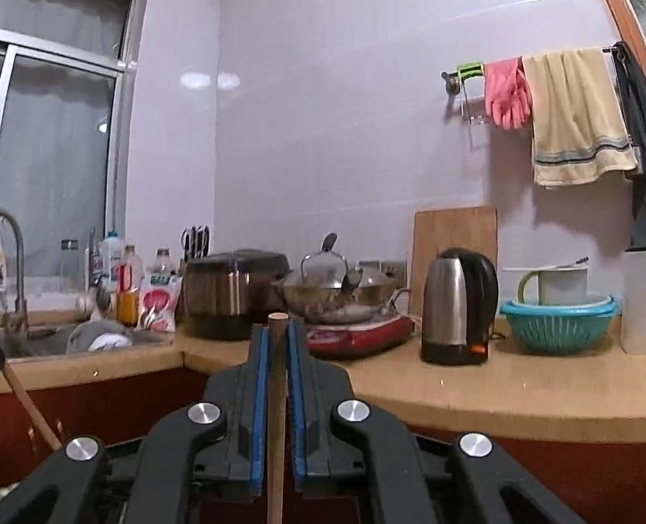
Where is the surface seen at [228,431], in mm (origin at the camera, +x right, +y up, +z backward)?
(-19, -36, -76)

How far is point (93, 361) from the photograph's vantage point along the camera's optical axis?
2.457ft

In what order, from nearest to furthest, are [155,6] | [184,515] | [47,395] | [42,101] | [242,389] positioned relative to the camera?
[184,515] → [242,389] → [47,395] → [42,101] → [155,6]

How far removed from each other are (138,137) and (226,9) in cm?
90.9

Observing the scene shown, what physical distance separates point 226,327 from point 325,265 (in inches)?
13.54

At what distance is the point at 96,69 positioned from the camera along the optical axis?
1.34 m

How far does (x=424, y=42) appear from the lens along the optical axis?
112.9 cm

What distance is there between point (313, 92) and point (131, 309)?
3.346 ft

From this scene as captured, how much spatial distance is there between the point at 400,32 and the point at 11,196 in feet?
5.12

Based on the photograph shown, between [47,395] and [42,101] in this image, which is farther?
[42,101]

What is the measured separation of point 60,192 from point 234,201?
75.3 cm

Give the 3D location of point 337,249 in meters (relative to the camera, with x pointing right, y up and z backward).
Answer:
(0.051, 0.042, -1.348)

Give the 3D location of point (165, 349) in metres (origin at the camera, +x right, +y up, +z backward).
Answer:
(-0.390, -0.226, -0.920)

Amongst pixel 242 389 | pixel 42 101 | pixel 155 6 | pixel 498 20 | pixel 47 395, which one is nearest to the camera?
pixel 242 389

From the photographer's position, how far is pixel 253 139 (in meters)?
1.58

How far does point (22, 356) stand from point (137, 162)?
954 mm

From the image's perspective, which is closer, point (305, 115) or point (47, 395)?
point (47, 395)

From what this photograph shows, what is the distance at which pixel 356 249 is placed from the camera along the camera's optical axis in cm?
130.4

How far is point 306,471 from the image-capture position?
0.220ft

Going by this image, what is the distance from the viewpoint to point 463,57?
106.0cm

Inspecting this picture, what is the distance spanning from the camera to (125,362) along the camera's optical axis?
2.586 ft

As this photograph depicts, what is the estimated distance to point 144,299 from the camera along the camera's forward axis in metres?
1.18

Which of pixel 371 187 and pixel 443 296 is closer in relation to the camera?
pixel 443 296
